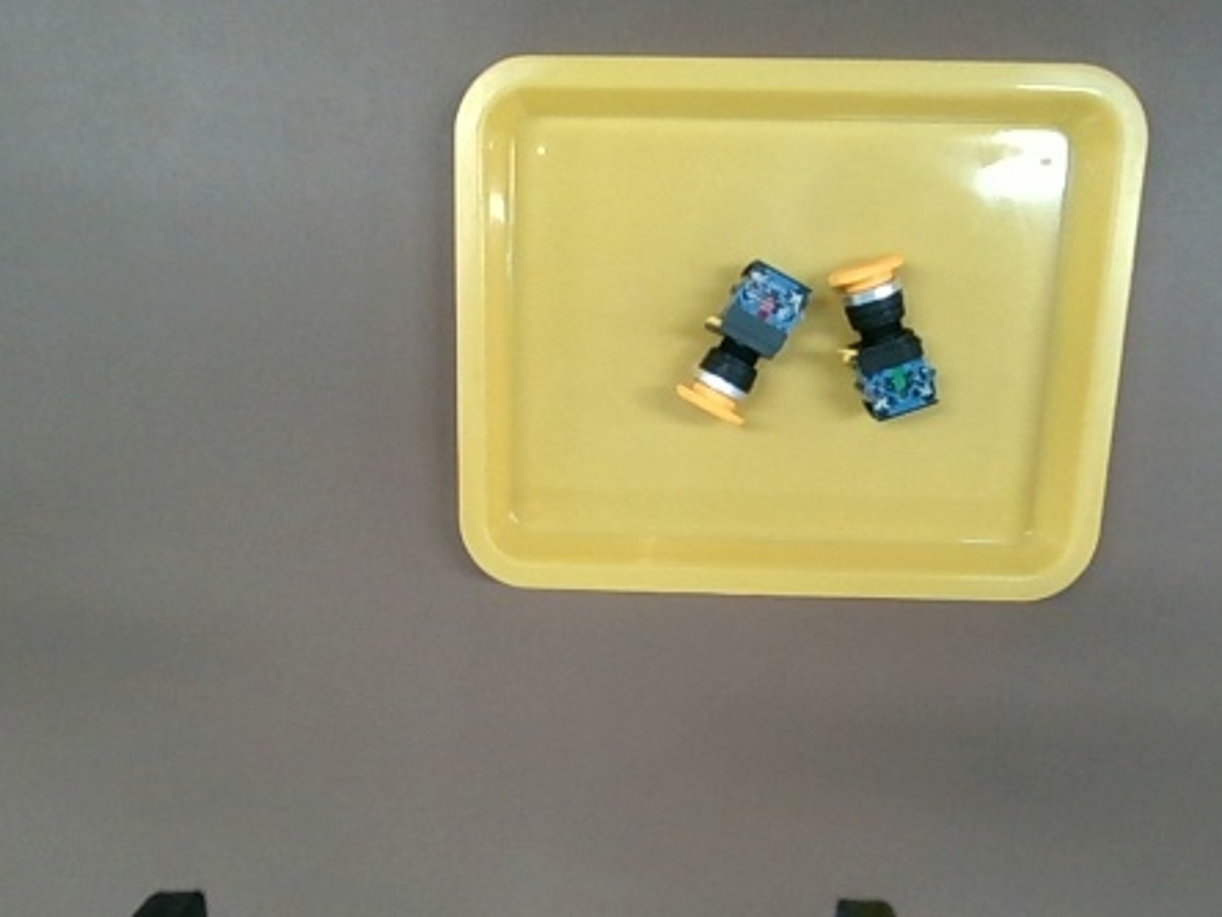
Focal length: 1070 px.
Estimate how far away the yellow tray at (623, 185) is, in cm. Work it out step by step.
Actual size ≈ 33.1 cm
Edges: (460, 321), (1120, 333)
Size in pixels = √((1120 − 460)² + (333 − 321)²) = 660 px
Depth = focal length × actual size ÷ size in pixels = 1070 × 33.1 ÷ 660 = 53.7 cm
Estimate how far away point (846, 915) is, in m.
0.14
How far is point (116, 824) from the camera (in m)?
0.64
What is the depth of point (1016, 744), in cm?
60.4
